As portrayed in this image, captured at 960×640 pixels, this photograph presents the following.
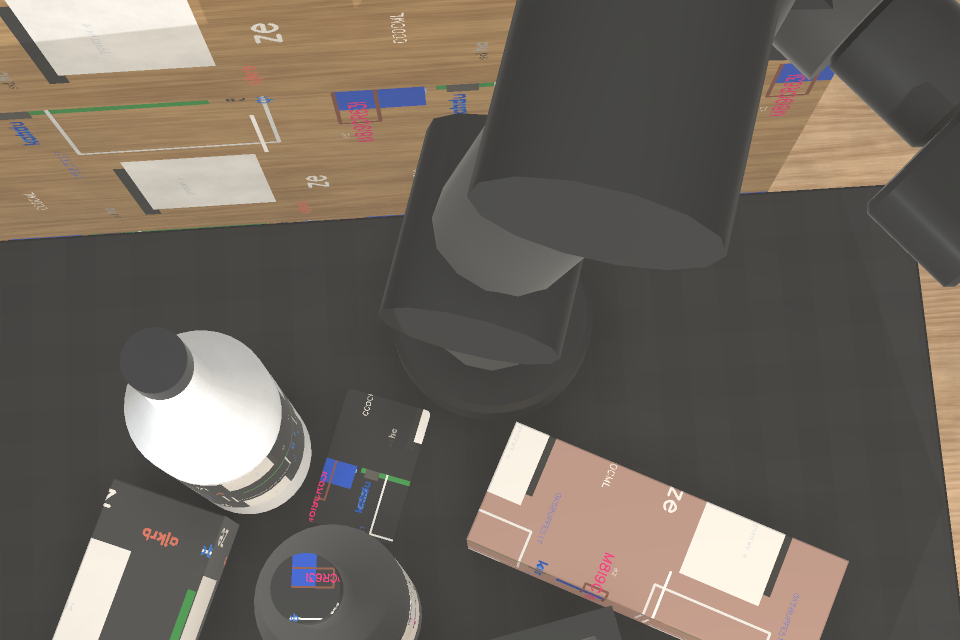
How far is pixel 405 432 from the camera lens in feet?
3.357

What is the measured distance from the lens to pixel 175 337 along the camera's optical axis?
2.395 feet

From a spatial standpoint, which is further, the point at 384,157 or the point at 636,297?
the point at 384,157

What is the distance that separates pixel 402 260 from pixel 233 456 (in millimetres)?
130

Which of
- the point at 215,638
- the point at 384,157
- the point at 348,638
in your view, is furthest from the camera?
the point at 384,157

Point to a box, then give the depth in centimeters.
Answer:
[649, 547], 93.7 centimeters

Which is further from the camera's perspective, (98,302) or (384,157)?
(384,157)

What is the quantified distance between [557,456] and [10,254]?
37.8 cm

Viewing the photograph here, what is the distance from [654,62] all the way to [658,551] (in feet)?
1.457

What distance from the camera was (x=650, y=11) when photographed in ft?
1.825

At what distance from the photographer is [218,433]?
807mm

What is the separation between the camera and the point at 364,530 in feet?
3.314

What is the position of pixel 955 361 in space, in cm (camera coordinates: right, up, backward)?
(51.1, -4.5, -177.2)

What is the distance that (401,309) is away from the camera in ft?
2.653

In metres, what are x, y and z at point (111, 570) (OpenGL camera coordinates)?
(-0.212, -0.144, -0.949)

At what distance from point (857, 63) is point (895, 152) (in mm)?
1196

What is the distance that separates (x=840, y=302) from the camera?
1.040m

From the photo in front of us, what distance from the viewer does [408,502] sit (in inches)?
39.95
